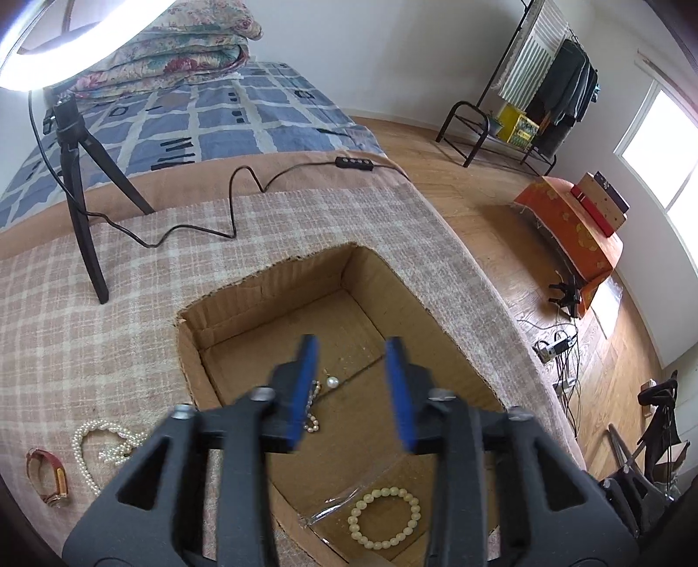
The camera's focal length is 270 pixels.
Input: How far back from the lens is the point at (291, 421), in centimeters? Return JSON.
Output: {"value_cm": 6.9}
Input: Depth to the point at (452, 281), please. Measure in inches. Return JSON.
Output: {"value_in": 12.9}
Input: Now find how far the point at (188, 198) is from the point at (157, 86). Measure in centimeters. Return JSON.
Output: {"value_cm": 71.5}
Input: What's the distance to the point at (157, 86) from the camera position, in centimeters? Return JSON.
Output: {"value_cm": 54.2}
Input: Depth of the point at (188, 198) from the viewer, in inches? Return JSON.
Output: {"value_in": 11.6}
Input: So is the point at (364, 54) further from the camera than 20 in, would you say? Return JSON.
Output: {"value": true}
